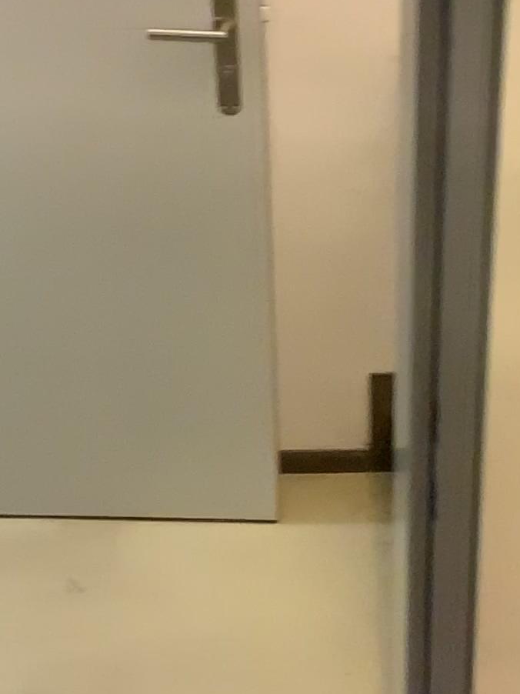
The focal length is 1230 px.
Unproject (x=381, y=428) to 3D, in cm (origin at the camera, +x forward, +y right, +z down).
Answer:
(257, 25, 17)

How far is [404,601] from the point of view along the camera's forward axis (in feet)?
3.58

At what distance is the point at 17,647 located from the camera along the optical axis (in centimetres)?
222

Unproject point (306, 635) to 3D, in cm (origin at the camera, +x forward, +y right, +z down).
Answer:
(221, 8, 51)

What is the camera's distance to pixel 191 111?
2.11 meters

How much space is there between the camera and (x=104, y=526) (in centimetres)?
253

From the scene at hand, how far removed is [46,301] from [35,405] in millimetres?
232

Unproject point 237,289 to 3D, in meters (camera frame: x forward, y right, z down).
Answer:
(2.28, -0.04, -0.11)

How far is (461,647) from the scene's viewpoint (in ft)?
3.35

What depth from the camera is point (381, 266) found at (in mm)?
2424

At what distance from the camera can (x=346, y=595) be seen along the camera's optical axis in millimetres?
2303

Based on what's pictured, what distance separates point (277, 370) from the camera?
250 centimetres

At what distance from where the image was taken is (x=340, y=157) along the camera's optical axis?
91.2 inches
